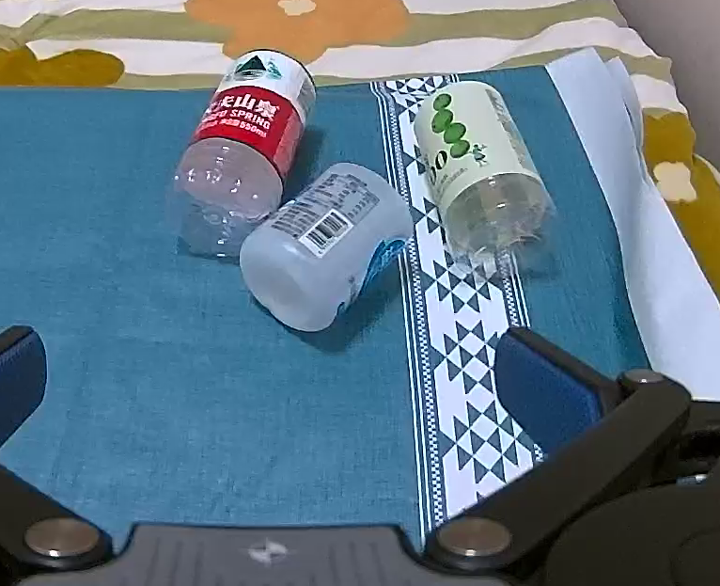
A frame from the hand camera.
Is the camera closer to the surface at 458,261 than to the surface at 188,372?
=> No
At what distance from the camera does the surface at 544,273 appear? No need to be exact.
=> Roughly 16 inches from the viewpoint.
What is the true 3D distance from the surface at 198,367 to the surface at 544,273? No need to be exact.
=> Approximately 8 inches.
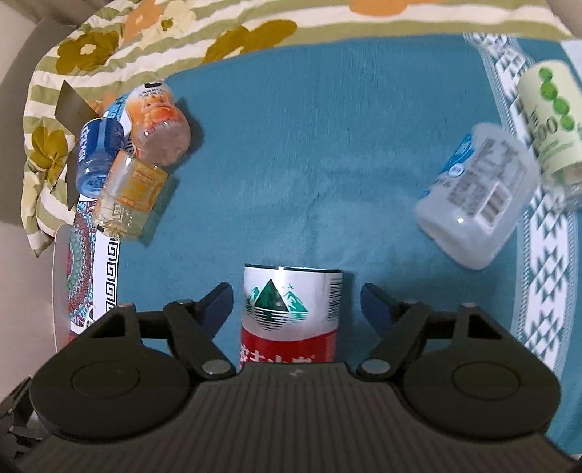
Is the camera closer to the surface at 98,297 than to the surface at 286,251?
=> No
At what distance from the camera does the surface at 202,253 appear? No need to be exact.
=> Roughly 9 inches from the viewpoint.
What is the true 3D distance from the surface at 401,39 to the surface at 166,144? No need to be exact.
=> Approximately 10 inches.
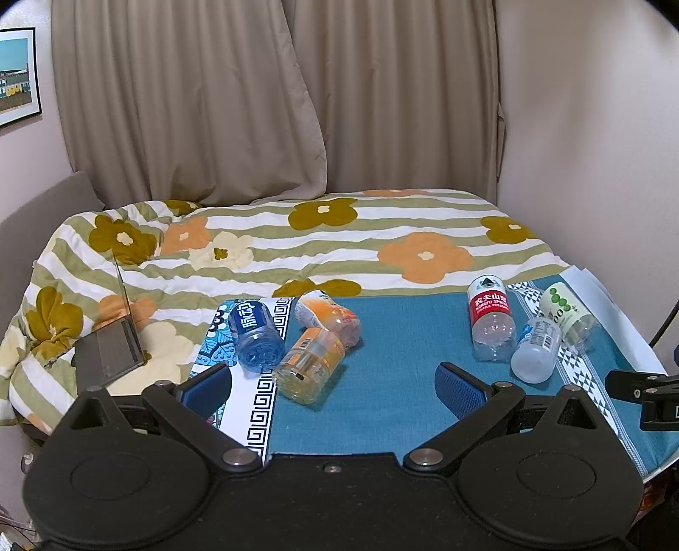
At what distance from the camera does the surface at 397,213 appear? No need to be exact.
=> Roughly 46 inches from the viewpoint.
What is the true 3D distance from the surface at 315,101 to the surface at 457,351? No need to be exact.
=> Approximately 49 inches.
